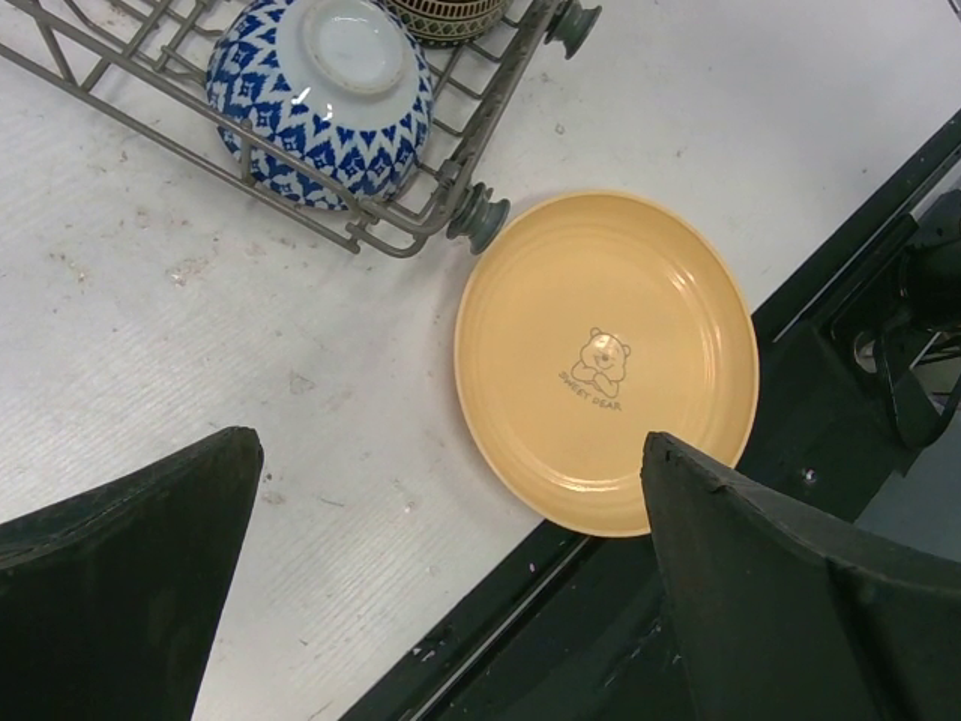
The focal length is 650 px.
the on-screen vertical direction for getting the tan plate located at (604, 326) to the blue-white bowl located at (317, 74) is up
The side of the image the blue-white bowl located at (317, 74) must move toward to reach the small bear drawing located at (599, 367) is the right.
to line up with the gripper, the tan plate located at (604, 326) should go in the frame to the left.
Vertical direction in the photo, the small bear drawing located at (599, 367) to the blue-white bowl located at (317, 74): up.
